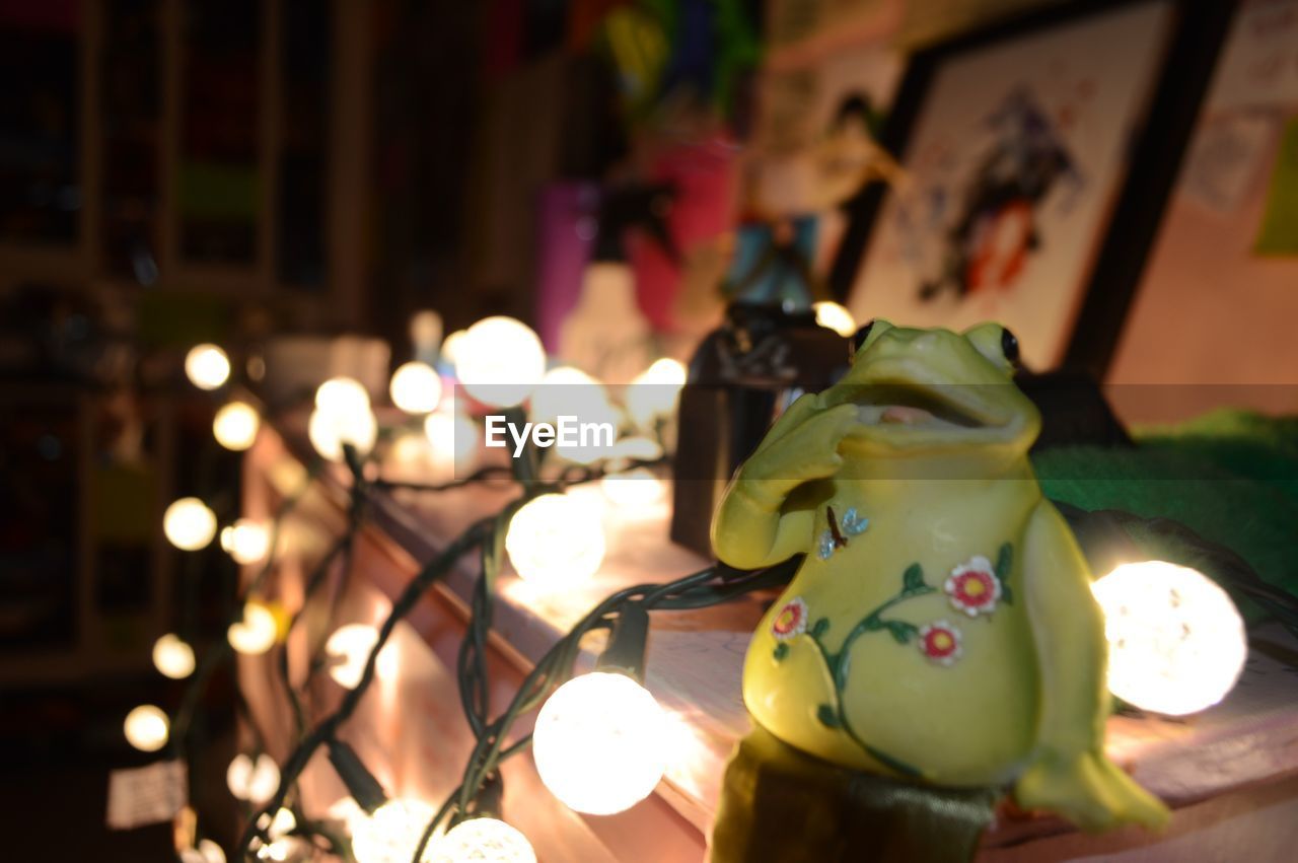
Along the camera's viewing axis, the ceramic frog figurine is 0.279 m out.
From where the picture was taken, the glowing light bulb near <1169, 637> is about 0.315 m away.
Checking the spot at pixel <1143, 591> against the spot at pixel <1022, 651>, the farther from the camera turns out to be the spot at pixel <1143, 591>.
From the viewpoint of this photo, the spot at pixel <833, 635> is 0.283 m away.
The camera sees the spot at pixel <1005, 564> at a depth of 0.278 m.
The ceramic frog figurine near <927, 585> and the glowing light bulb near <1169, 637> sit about 0.079 m from each other.
